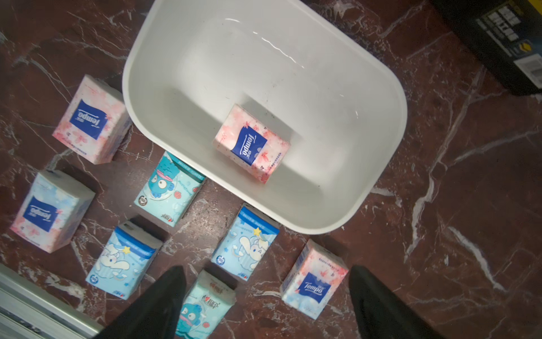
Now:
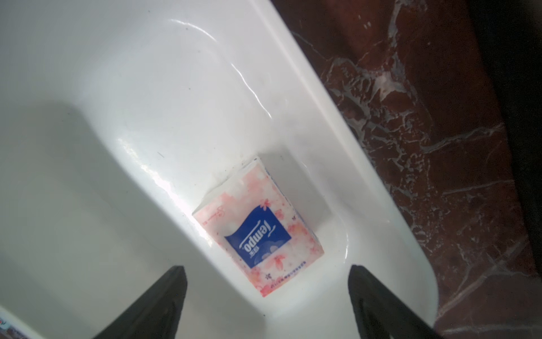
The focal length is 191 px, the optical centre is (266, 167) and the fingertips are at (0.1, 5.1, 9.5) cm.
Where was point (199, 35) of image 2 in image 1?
[231, 23]
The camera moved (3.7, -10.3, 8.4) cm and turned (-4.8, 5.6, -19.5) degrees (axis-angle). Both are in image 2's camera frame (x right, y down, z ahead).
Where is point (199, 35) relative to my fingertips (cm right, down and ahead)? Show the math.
In image 1: (231, 23)
Lens distortion: small, but non-square pixels can throw off triangulation
Depth by eye ≈ 11.9 cm
Right of the camera ≈ -4.2 cm
Down from the camera ≈ -7.7 cm
From the fingertips = (right, down, depth) − fingertips = (-4.2, -7.7, 11.9) − (0.1, 5.1, 9.5) = (-4.3, -12.8, 2.4) cm
Between the fingers? no
